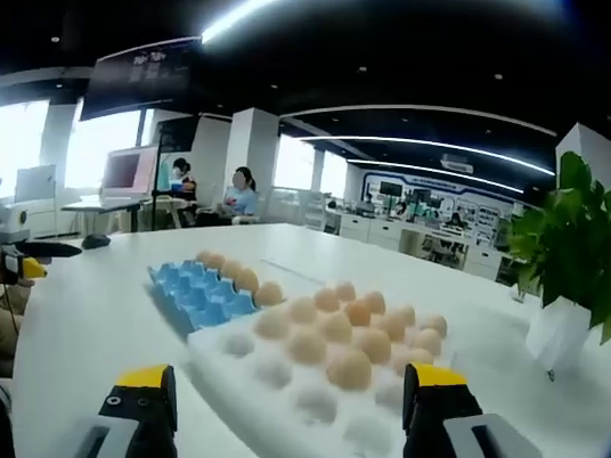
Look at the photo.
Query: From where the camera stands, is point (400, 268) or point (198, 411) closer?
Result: Point (198, 411)
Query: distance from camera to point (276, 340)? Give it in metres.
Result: 0.232 m
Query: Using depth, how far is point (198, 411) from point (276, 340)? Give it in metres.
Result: 0.111 m
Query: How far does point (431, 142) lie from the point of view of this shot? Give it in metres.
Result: 4.521 m
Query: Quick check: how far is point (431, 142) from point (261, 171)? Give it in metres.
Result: 3.706 m
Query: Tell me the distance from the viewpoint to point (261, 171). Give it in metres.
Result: 4.725 m
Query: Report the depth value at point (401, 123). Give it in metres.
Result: 4.102 m
